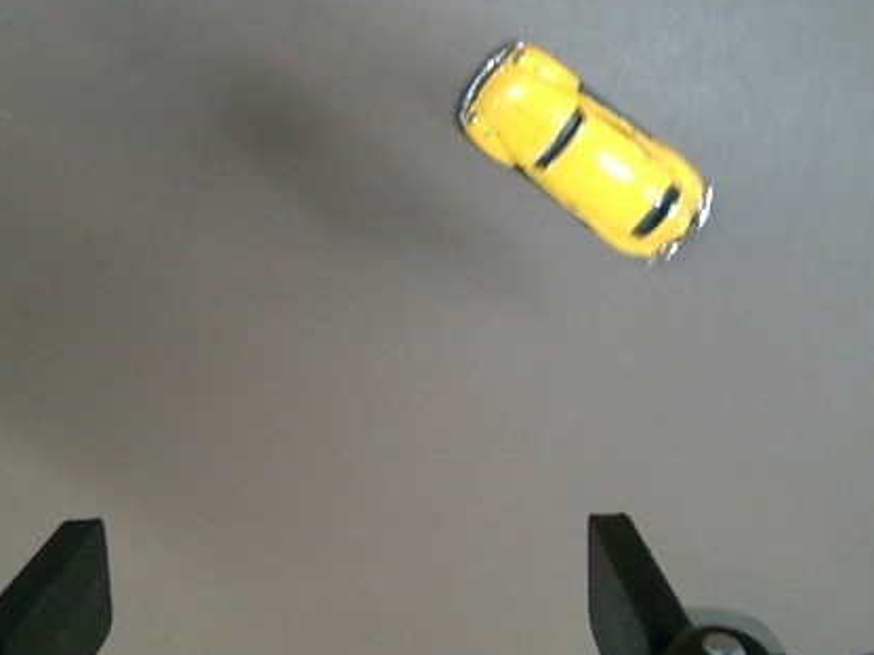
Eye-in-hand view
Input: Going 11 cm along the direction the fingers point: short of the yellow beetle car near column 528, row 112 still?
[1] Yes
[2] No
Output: 1
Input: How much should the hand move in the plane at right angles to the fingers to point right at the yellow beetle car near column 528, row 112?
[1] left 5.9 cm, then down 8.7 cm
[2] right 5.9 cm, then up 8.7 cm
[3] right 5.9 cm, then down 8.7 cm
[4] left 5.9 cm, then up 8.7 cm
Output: 2
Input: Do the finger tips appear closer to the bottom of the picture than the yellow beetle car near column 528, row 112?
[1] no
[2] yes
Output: 2
